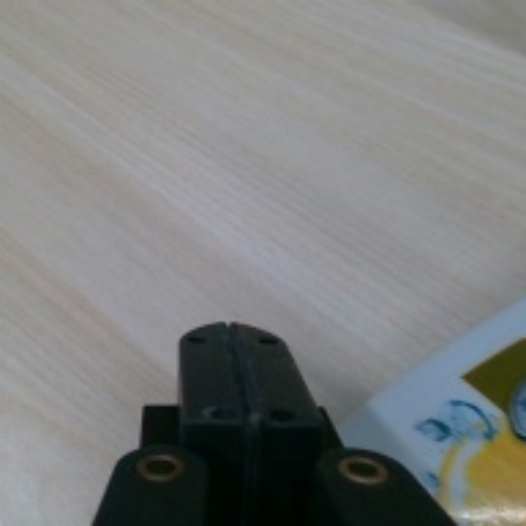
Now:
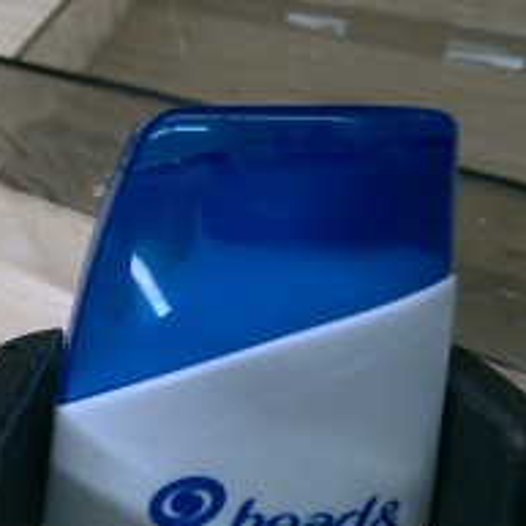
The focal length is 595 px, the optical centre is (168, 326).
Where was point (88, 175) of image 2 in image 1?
out of view
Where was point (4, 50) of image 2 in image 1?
out of view
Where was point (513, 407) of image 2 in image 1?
on the gripper
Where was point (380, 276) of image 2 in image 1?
out of view
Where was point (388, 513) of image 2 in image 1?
out of view
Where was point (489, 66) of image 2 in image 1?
out of view
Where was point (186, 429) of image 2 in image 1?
out of view
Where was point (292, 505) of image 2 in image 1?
out of view
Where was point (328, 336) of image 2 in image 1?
out of view
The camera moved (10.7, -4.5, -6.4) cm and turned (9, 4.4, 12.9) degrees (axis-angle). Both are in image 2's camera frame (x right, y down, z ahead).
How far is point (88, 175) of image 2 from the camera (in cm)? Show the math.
Match in image 1: out of view, so can't triangulate
Depth ≈ 21.0 cm
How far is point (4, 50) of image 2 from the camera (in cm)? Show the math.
Match in image 1: out of view, so can't triangulate
Depth ≈ 30.1 cm
